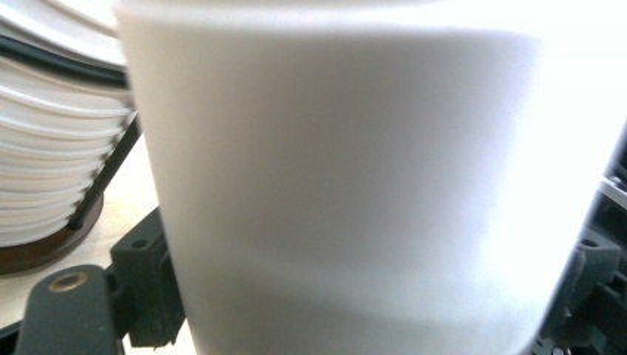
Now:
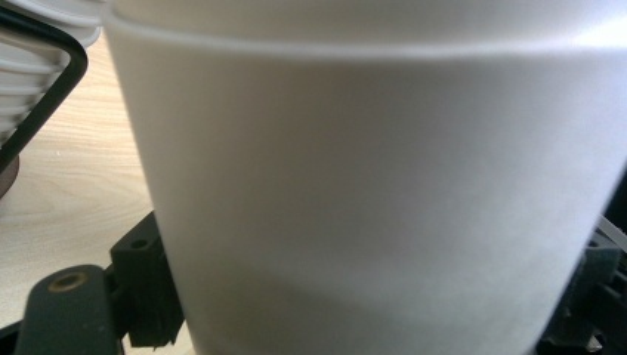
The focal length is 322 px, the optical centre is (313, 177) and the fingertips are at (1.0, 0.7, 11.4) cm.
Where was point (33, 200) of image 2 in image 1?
[117, 224]
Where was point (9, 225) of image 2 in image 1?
[102, 248]
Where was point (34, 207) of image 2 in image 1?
[119, 230]
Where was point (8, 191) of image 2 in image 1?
[97, 221]
